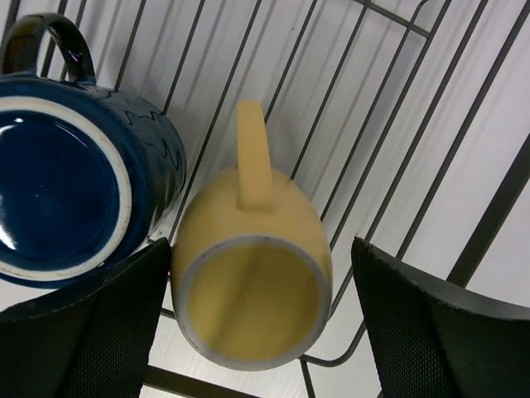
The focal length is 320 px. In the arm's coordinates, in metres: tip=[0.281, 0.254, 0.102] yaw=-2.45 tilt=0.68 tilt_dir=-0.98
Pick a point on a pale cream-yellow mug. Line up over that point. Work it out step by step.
Pale cream-yellow mug: pixel (248, 316)
Where the gripper would land: (259, 244)
Error right in the picture ≈ -0.006 m
Error up in the picture ≈ -0.016 m
Picture right, in the arm's axes = (cos(yaw), sin(yaw)) = (cos(-2.45), sin(-2.45)) = (-0.770, -0.638)
Picture up, in the arm's axes = (-sin(yaw), cos(yaw)) = (0.638, -0.770)
Move = error right × picture right + error up × picture up = -0.006 × (-0.770, -0.638) + (-0.016) × (0.638, -0.770) = (-0.006, 0.016) m
Target = tip + move = (0.281, 0.254) + (-0.006, 0.016) = (0.275, 0.270) m
Length of the move = √((-0.006)² + 0.016²) = 0.017 m
Lined up already (within 0.02 m)? 0.017 < 0.02, so yes
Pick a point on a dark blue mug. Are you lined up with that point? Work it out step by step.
Dark blue mug: pixel (66, 191)
Where the gripper would land: (259, 244)
Error right in the picture ≈ -0.074 m
Error up in the picture ≈ 0.029 m
Picture right, in the arm's axes = (cos(yaw), sin(yaw)) = (cos(-2.45), sin(-2.45)) = (-0.770, -0.638)
Picture up, in the arm's axes = (-sin(yaw), cos(yaw)) = (0.638, -0.770)
Move = error right × picture right + error up × picture up = -0.074 × (-0.770, -0.638) + 0.029 × (0.638, -0.770) = (0.075, 0.025) m
Target = tip + move = (0.281, 0.254) + (0.075, 0.025) = (0.356, 0.279) m
Length of the move = √(0.075² + 0.025²) = 0.079 m
Lined up (within 0.02 m)? 0.079 ≥ 0.02, so no
